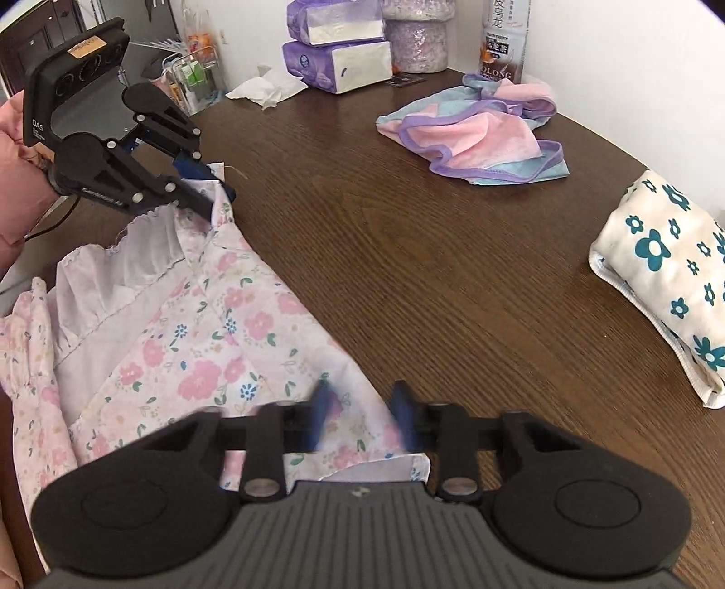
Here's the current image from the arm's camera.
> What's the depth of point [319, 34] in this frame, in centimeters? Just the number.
30.7
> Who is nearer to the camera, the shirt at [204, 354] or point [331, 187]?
shirt at [204, 354]
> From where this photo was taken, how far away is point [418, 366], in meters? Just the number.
0.180
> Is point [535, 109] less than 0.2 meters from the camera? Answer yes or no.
No
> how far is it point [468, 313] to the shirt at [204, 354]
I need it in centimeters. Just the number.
16.0
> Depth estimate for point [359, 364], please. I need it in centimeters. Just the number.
18.3
